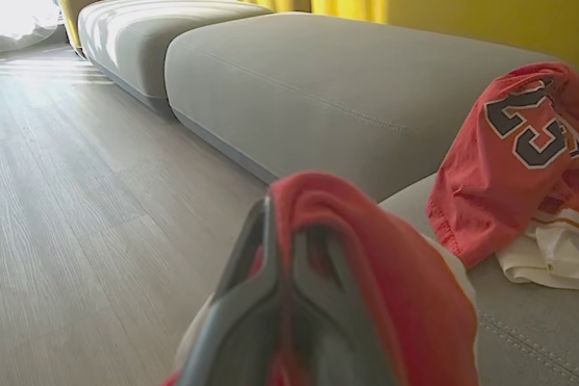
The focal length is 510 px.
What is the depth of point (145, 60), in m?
1.830
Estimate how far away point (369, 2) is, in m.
1.649
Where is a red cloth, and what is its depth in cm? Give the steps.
Pixel: (540, 160)
Endpoints: (510, 72), (549, 222)
Size in pixels = √((549 − 510)² + (222 − 72)²) = 155 px
Real size ≈ 14.8 cm
Distance from the camera = focal length × real size / size in pixels = 510 × 14.8 / 155 = 48.7 cm
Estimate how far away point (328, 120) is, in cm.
99.8
